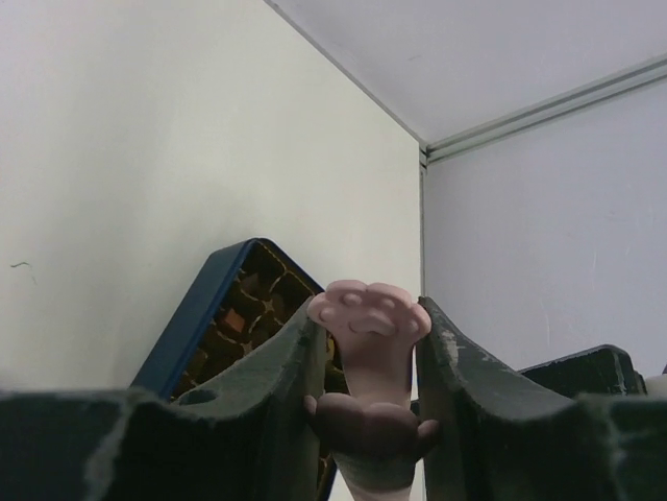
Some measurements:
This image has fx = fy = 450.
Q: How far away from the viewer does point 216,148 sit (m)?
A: Somewhere near 0.459m.
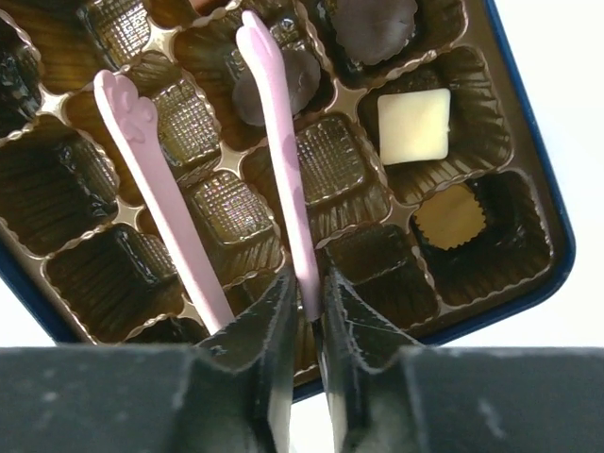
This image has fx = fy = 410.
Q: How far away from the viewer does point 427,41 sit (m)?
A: Somewhere near 0.138m.
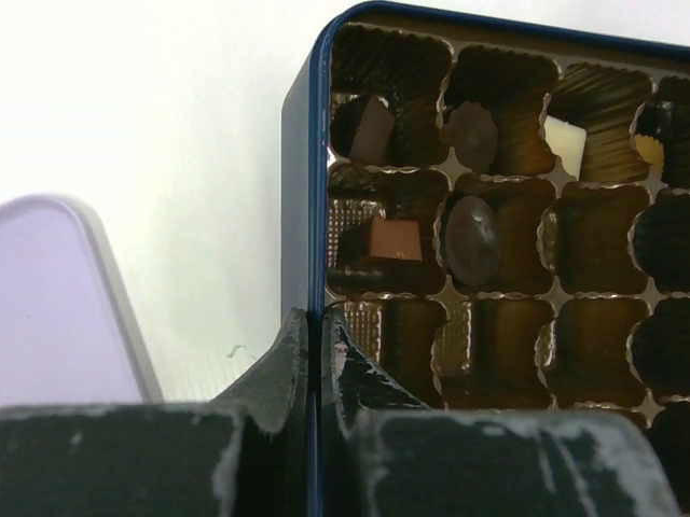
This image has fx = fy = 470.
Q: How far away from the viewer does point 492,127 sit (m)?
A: Somewhere near 0.200m.
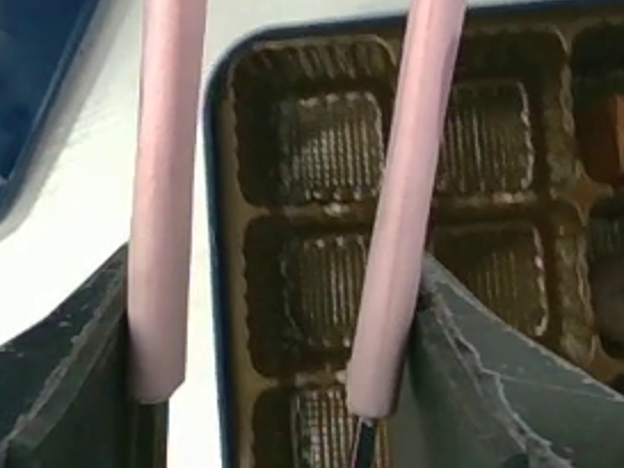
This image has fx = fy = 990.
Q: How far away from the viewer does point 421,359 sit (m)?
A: Somewhere near 0.107m.
